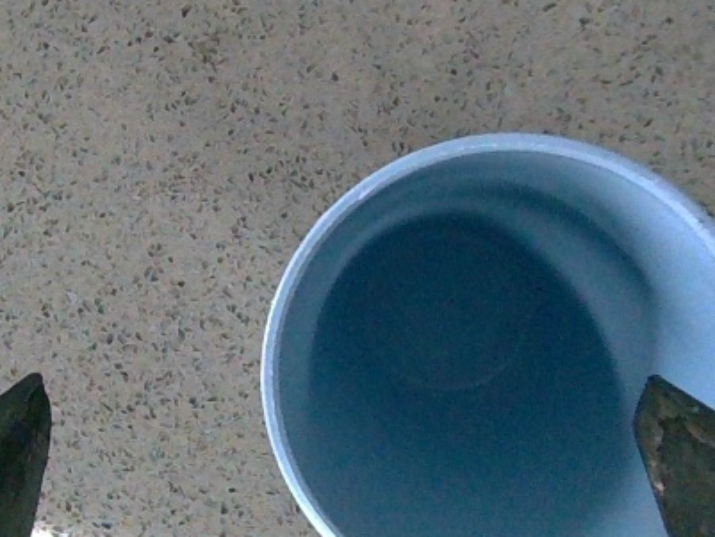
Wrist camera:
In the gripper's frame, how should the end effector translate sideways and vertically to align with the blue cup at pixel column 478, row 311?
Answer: right 0.053 m, then down 0.051 m
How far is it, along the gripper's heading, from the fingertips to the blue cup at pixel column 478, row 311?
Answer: 0.095 m
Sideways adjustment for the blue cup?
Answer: right 0.053 m
